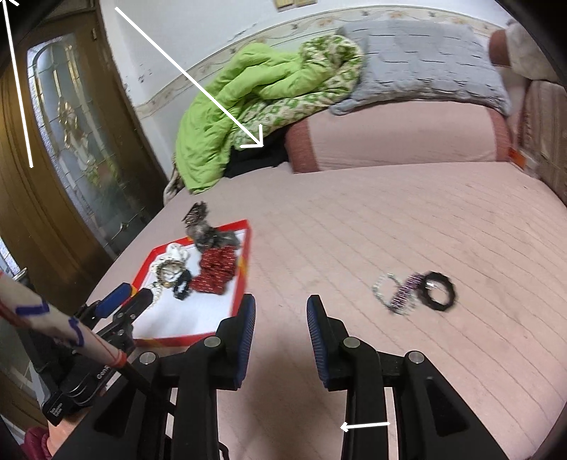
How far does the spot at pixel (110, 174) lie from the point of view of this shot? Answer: 83.8 centimeters
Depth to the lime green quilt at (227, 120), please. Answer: 68.9 centimeters
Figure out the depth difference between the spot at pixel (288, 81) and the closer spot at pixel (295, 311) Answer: 28.1 centimeters
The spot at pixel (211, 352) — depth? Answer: 7.0 centimeters
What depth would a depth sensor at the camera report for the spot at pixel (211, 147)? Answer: 70.3 centimeters
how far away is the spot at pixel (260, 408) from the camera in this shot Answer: 18.1 centimeters
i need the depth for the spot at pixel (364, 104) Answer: 51.0 centimeters
